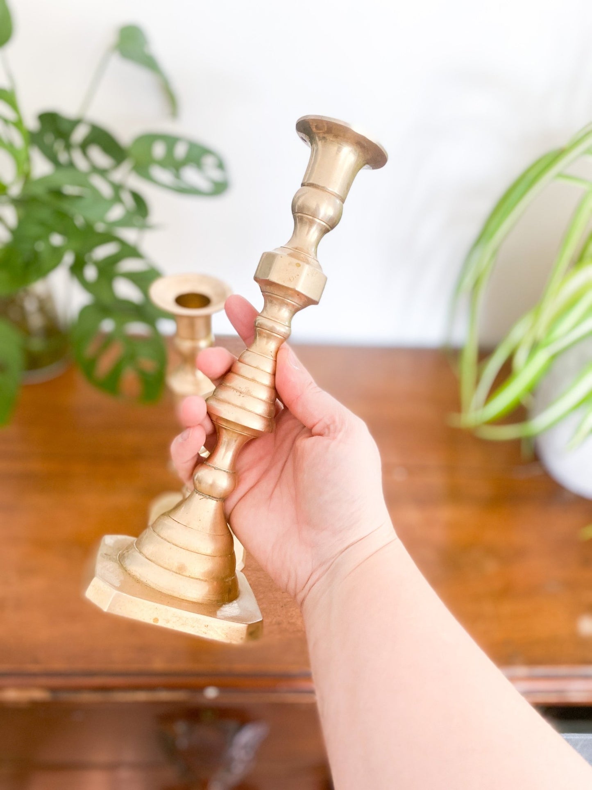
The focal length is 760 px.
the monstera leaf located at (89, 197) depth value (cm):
46
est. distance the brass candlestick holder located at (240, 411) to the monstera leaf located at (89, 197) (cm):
20
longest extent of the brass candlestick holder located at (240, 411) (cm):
24
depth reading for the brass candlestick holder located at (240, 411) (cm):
34
